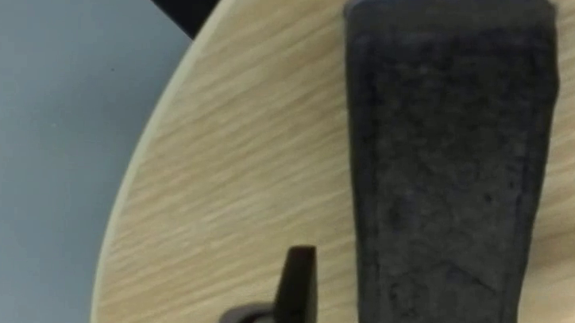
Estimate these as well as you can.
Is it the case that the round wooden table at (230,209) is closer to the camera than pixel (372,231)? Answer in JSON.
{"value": false}
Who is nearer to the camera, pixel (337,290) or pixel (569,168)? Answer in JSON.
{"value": "pixel (569,168)"}
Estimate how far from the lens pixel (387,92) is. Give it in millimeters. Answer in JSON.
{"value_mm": 136}
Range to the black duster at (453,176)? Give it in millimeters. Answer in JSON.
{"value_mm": 146}
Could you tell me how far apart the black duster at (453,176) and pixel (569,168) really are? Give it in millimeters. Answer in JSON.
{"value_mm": 46}
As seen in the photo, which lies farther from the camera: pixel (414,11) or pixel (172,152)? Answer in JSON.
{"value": "pixel (172,152)"}
